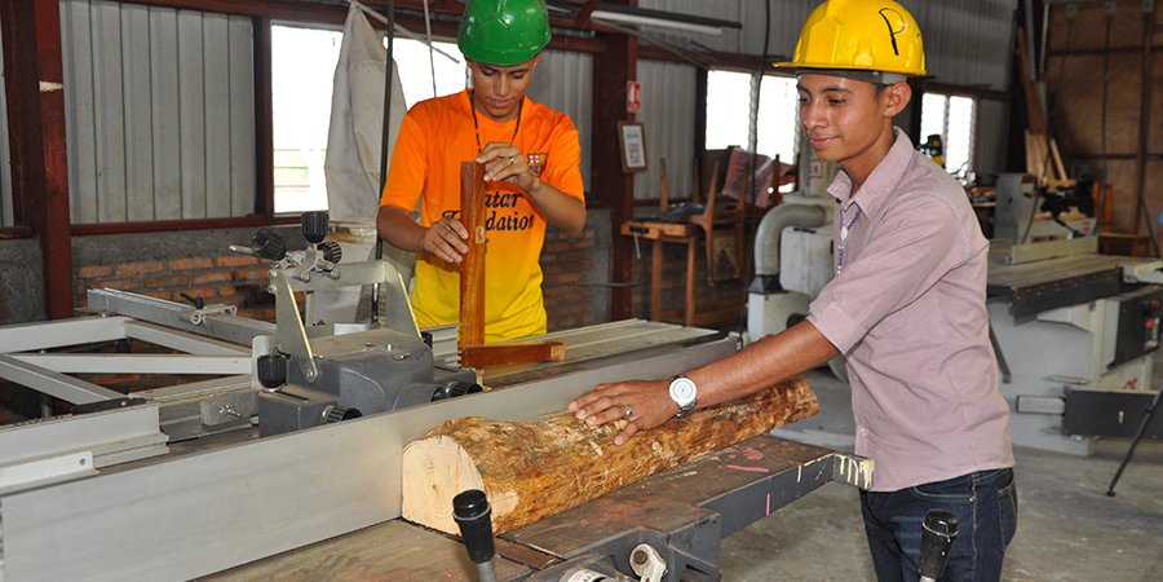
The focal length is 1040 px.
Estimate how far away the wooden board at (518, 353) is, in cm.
208.0
